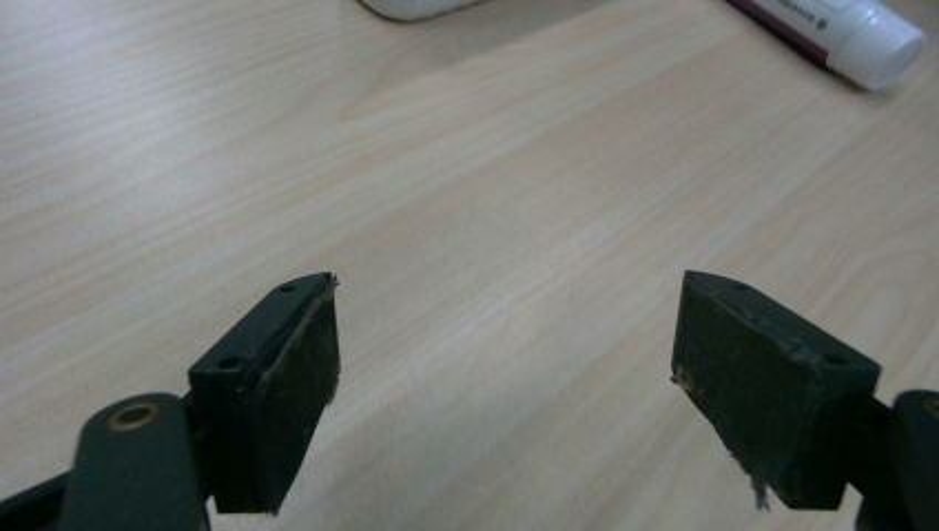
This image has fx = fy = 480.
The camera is 12.7 cm above the table.
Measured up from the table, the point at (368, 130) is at 0.0 cm.
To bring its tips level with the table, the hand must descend 3.1 cm.
